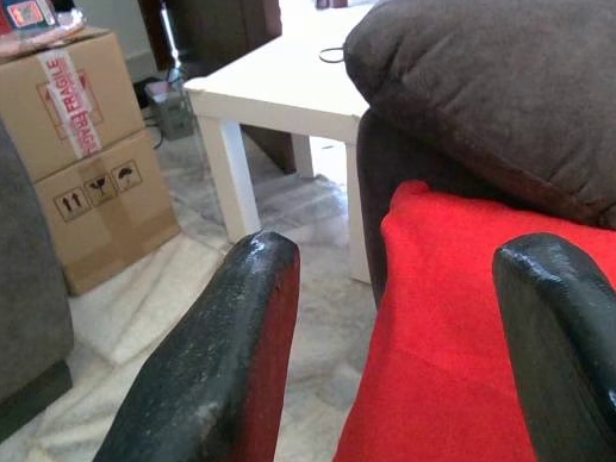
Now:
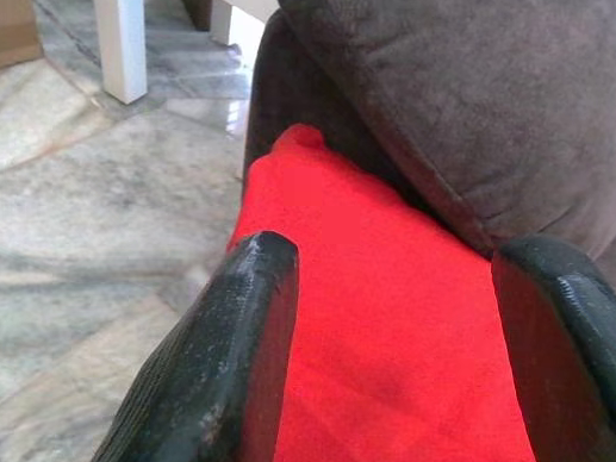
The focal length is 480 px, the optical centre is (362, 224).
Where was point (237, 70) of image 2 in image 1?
[327, 194]
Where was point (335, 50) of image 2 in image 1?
[419, 115]
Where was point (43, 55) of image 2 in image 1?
[181, 230]
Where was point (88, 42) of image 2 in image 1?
[209, 210]
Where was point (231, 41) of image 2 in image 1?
[315, 173]
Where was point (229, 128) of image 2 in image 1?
[334, 241]
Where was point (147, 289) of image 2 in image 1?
[306, 393]
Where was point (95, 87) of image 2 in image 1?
[222, 241]
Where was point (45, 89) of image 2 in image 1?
[188, 255]
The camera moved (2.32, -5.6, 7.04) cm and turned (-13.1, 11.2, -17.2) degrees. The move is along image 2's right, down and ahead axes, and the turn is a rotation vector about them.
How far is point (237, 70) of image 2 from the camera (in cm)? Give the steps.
Same point in image 1: (327, 194)
Lens distortion: small
Without the rotation = (327, 194) rotated by (13.1, -11.2, 17.2) degrees = (256, 54)
Parallax in x = 256 - 237 = 19 px
Pixels from centre = 256 - 362 = -106 px
Depth = (focal length * move right - pixels from centre * move ahead) / parallax = (480 * 2.32 - (-106) * 7.04) / 19 = (1113.6 - (-746.24)) / 19 = 1859.84 / 19 = 97.9 cm
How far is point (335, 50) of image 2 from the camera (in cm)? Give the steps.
Same point in image 1: (419, 115)
Lens distortion: small
Without the rotation = (419, 115) rotated by (13.1, -11.2, 17.2) degrees = (376, 4)
Parallax in y = 4 - 50 = -46 px
Pixels from centre = 4 - 224 = -220 px
Depth = (focal length * move down - pixels from centre * move ahead) / parallax = (480 * (-5.6) - (-220) * 7.04) / (-46) = (-2688 - (-1548.8)) / (-46) = -1139.2 / (-46) = 24.8 cm
